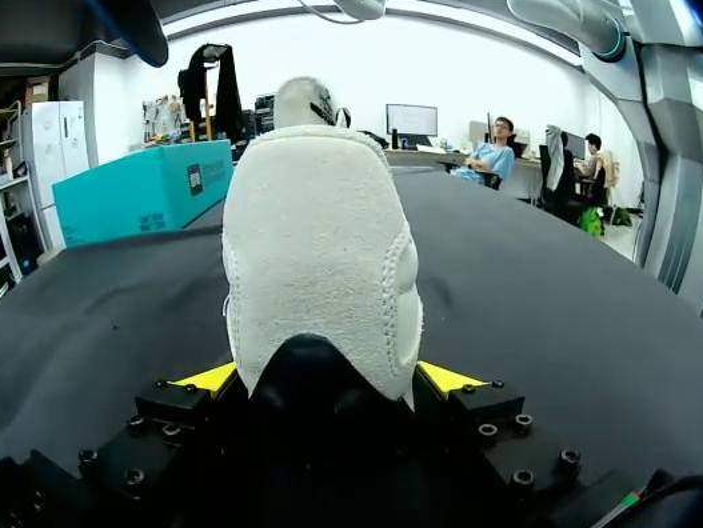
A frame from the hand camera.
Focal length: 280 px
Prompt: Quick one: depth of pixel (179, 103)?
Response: The camera sees pixel (179, 103) at a depth of 252 cm.

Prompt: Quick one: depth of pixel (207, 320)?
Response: The camera sees pixel (207, 320) at a depth of 18 cm.

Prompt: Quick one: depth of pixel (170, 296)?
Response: The camera sees pixel (170, 296) at a depth of 21 cm.

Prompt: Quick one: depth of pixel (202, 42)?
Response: The camera sees pixel (202, 42) at a depth of 222 cm.

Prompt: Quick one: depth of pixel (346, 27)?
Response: The camera sees pixel (346, 27) at a depth of 238 cm.

